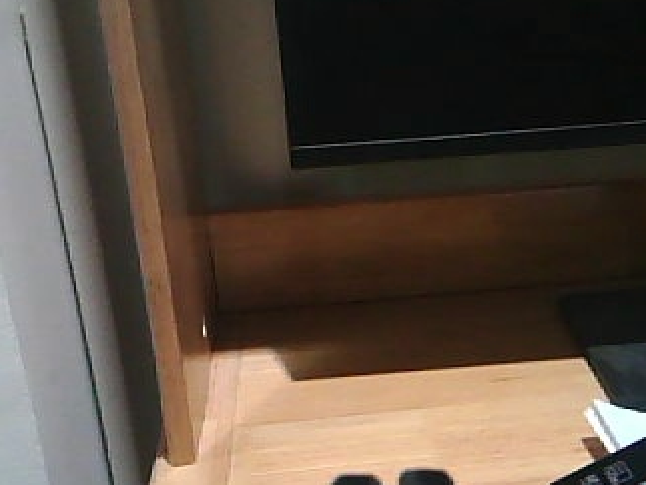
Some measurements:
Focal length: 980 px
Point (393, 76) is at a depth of 54.3 cm.
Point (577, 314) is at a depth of 67.7 cm.
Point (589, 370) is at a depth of 61.6 cm.
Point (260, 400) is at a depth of 61.5 cm.
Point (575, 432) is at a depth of 55.0 cm.
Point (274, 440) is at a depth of 56.8 cm.
